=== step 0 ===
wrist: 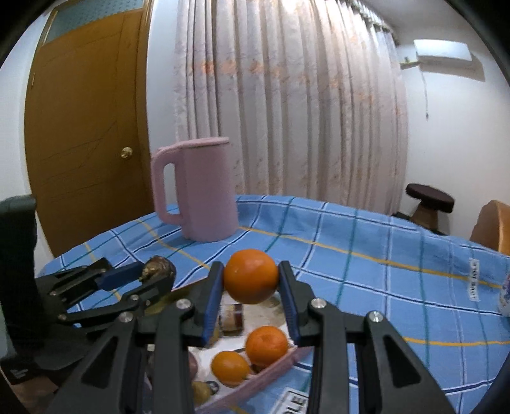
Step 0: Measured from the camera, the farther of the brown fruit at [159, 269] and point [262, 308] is point [262, 308].
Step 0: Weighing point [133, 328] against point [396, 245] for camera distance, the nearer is point [133, 328].
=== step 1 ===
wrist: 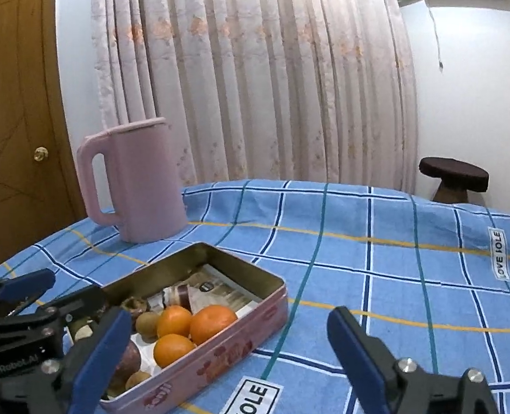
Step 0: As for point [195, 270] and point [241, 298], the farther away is point [195, 270].
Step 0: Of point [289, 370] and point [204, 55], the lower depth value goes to point [289, 370].
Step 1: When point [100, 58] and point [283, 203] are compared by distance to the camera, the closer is point [283, 203].
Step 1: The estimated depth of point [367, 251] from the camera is 36.6 centimetres.
